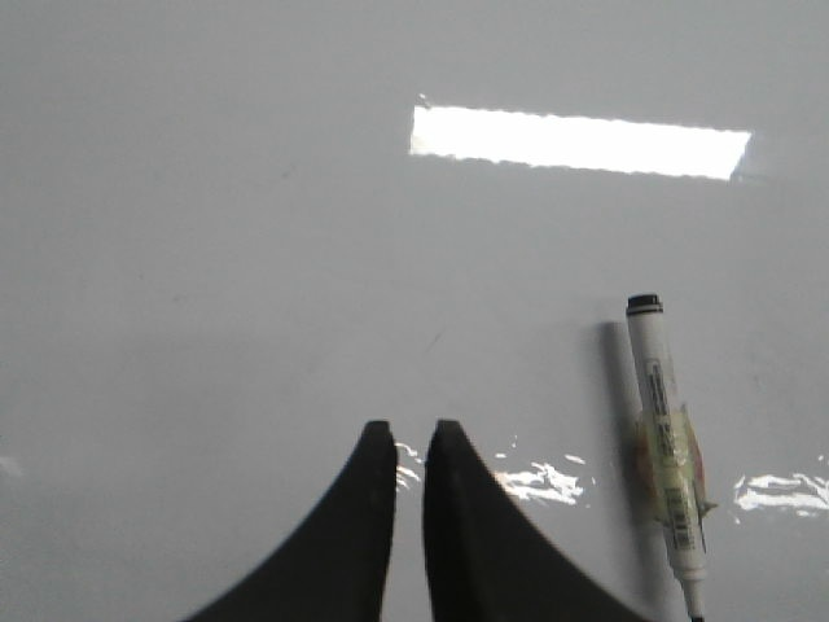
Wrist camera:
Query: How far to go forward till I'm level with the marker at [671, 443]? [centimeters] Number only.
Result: 12.6
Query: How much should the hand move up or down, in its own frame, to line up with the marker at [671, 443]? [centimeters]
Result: down: 8.2
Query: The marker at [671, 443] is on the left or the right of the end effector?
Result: right
